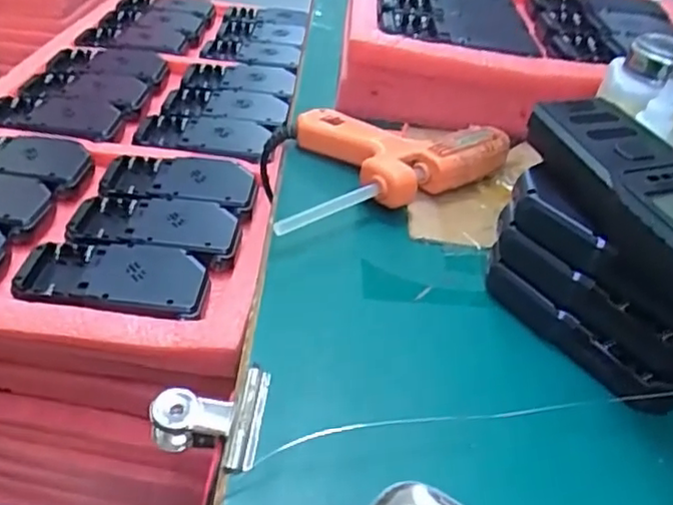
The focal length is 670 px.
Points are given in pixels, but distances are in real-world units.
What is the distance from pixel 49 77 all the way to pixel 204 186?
0.256 metres

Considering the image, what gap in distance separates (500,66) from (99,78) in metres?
0.386

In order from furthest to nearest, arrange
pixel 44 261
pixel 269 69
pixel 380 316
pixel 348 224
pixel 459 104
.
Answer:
pixel 269 69, pixel 459 104, pixel 44 261, pixel 348 224, pixel 380 316

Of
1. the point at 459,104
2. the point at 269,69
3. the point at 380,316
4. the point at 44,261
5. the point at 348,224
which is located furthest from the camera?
the point at 269,69

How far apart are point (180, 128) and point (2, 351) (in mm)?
251

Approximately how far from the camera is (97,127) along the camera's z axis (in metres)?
0.553

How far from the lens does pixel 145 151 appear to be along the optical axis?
0.542m

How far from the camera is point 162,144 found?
562 millimetres

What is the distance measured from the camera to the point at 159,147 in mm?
552

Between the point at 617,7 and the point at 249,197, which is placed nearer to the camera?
the point at 249,197

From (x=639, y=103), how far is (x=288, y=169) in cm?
21.8

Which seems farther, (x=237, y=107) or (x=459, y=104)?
(x=237, y=107)

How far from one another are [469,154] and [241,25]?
1.578 feet

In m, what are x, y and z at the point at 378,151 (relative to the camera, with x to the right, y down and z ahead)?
(0.026, -0.062, 0.411)

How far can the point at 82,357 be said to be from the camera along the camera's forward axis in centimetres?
40.8

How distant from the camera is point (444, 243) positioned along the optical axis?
15.17 inches

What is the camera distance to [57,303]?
398mm

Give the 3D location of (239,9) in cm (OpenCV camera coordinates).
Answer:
(-12.3, -30.9, 84.8)

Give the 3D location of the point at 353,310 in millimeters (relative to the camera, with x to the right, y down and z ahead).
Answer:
(9, 30, 348)

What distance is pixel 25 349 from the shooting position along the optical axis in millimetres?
413

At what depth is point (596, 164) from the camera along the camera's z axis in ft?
0.989

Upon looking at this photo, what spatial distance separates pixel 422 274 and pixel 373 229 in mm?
45

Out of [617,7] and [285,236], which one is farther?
[617,7]
